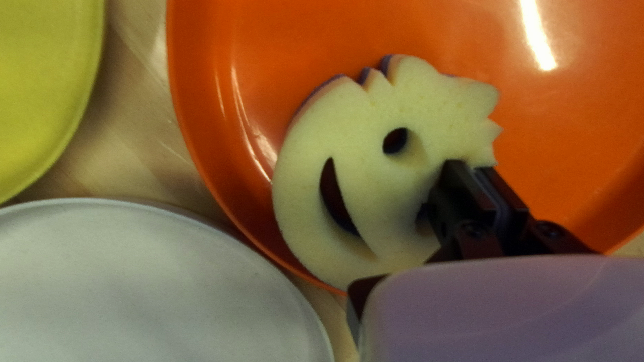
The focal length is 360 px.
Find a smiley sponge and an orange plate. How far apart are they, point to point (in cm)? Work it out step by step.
Smiley sponge: at (379, 130), depth ~ 14.6 cm
Orange plate: at (256, 50), depth ~ 16.4 cm
Offset in the image plane ~ 6.7 cm
Depth offset = 16.4 - 14.6 = 1.8 cm
Total distance = sqrt(offset in the image plane**2 + depth offset**2) = sqrt(6.7**2 + 1.8**2) = 6.9 cm
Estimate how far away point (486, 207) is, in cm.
11.7
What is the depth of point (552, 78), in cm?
17.2
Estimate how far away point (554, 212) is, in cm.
19.9
